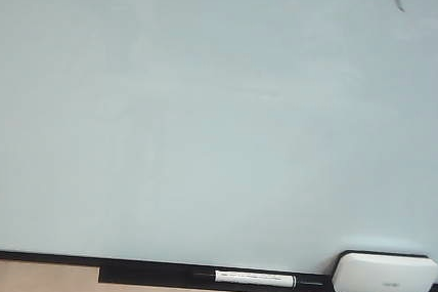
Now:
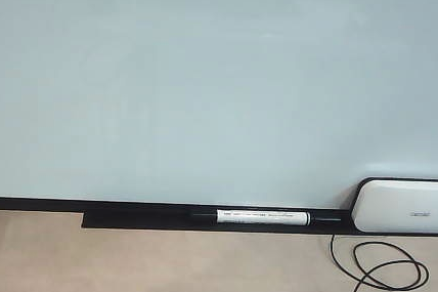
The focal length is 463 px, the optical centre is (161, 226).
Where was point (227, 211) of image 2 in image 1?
[224, 272]
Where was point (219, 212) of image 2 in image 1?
[217, 272]
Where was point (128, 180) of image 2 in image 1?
[140, 242]
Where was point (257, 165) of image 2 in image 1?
[251, 235]
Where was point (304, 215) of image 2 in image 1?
[291, 278]
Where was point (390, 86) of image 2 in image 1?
[366, 179]
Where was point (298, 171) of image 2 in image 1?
[286, 242]
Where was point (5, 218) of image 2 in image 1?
hidden
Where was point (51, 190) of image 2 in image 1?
[74, 247]
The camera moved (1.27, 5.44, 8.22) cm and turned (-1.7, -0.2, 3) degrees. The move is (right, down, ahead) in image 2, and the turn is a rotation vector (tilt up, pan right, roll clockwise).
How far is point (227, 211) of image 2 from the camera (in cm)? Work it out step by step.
Same point in image 1: (224, 272)
Lens distortion: small
With the camera's turn undone = (224, 272) rotated by (1.7, 0.2, -3) degrees = (227, 255)
Disparity in y = 255 − 211 = 44 px
Pixels from centre = 255 − 226 = 29 px
Depth = (focal length × move down − pixels from centre × move ahead) / disparity = (463 × 5.44 − 29 × 8.22) / 44 = (2518.72 − 238.38) / 44 = 2280.34 / 44 = 51.8 cm
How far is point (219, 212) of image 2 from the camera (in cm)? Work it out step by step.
Same point in image 1: (217, 272)
Lens distortion: small
With the camera's turn undone = (217, 272) rotated by (1.7, 0.2, -3) degrees = (220, 255)
Disparity in y = 255 − 212 = 43 px
Pixels from centre = 255 − 226 = 29 px
Depth = (focal length × move down − pixels from centre × move ahead) / disparity = (463 × 5.44 − 29 × 8.22) / 43 = (2518.72 − 238.38) / 43 = 2280.34 / 43 = 53.0 cm
